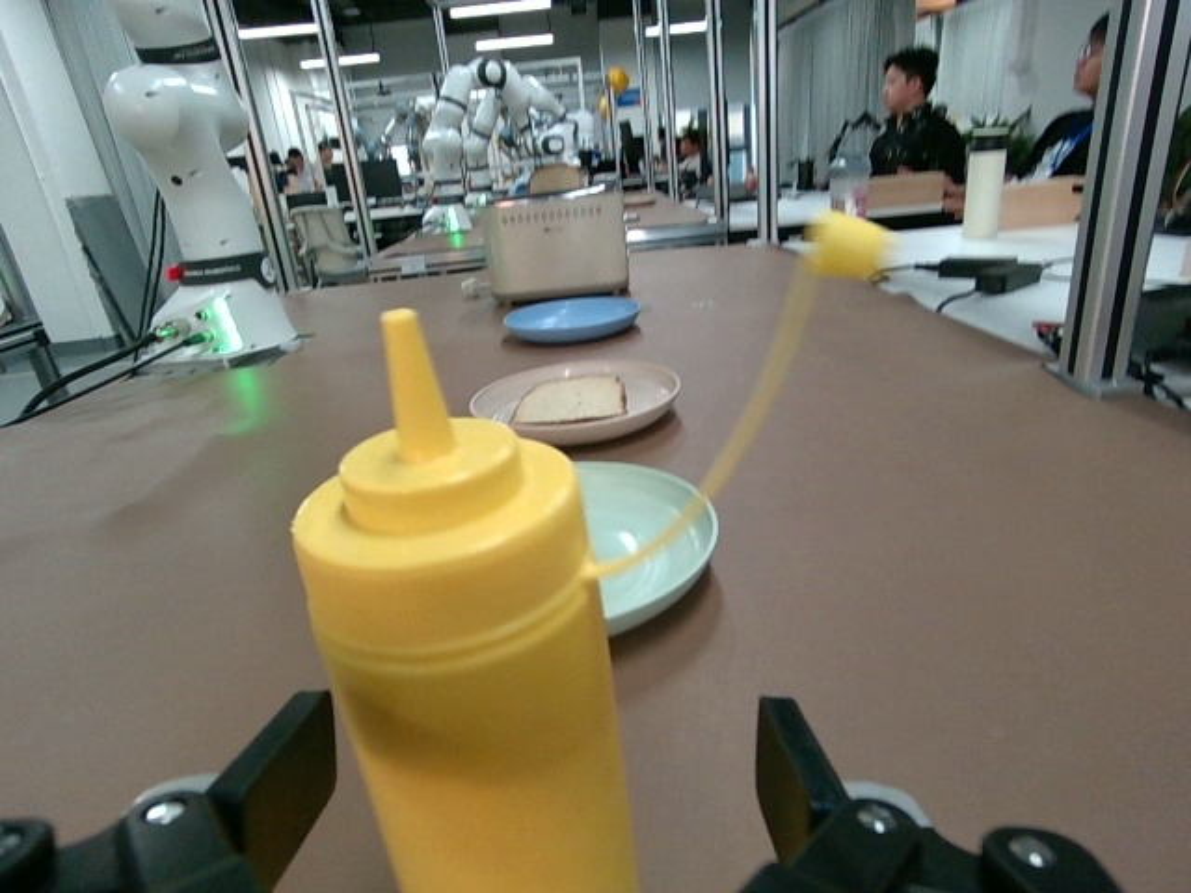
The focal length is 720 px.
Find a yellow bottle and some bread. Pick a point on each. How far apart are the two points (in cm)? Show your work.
Yellow bottle: pixel (443, 557), depth ~ 12.9 cm
Bread: pixel (585, 399), depth ~ 68.5 cm
Gap across the image ~ 6.9 cm
Depth gap = 68.5 - 12.9 = 55.6 cm
Distance = sqrt(gap across the image**2 + depth gap**2) = sqrt(6.9**2 + 55.6**2) = 56.0 cm
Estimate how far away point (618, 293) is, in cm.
128.6
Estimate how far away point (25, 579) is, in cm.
49.2
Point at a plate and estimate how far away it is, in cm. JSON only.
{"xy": [629, 501], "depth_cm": 48.4}
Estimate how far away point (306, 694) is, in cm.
14.3
